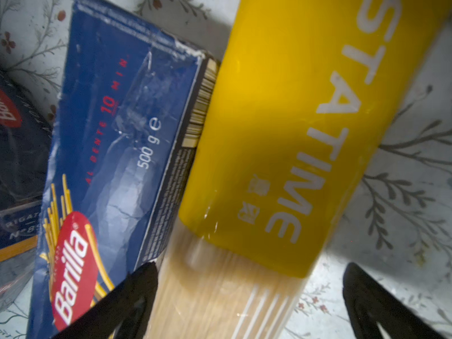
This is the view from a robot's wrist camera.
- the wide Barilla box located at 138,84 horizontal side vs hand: left
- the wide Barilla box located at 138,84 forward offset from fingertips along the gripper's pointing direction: 27 mm
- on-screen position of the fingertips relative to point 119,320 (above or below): above
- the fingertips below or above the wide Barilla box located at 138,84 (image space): below
